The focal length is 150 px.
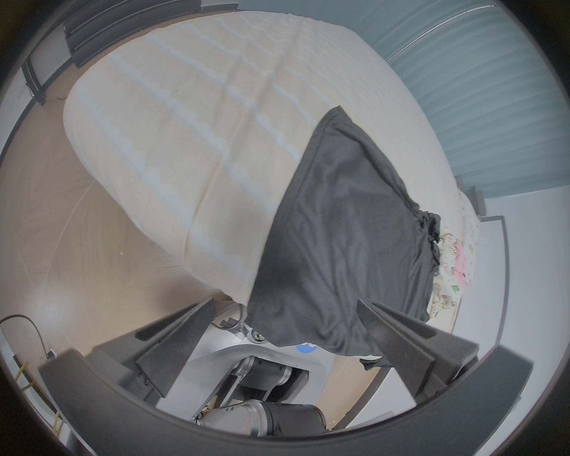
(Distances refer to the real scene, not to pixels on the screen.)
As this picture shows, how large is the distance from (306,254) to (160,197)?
0.173m

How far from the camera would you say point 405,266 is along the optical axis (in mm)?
287

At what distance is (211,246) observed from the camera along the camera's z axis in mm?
149

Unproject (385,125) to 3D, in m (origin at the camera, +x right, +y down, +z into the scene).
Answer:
(0.270, -0.272, 0.316)

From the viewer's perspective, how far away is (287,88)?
19.6 cm

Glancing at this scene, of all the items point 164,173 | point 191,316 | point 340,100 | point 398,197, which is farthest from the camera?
point 398,197

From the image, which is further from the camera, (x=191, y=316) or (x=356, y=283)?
(x=356, y=283)

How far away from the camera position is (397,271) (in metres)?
0.272

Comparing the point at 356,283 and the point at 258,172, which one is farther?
the point at 356,283

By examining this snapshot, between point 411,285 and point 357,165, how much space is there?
32.1cm

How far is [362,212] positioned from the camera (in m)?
0.228

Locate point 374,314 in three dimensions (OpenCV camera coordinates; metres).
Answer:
(0.049, 0.048, 0.070)

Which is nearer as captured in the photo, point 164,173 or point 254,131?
point 164,173

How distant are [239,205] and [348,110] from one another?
0.962 feet

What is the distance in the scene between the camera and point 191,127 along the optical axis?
5.52 inches

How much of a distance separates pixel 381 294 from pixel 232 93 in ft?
1.308

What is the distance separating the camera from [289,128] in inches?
7.55

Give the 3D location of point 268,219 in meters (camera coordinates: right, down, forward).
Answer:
(-0.017, -0.009, 0.174)

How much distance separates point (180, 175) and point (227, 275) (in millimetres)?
118

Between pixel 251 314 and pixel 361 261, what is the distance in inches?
6.88

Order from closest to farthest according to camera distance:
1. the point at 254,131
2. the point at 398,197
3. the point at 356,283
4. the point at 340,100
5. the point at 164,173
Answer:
the point at 164,173, the point at 254,131, the point at 356,283, the point at 340,100, the point at 398,197

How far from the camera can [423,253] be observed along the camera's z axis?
324 mm

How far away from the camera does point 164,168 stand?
0.129m
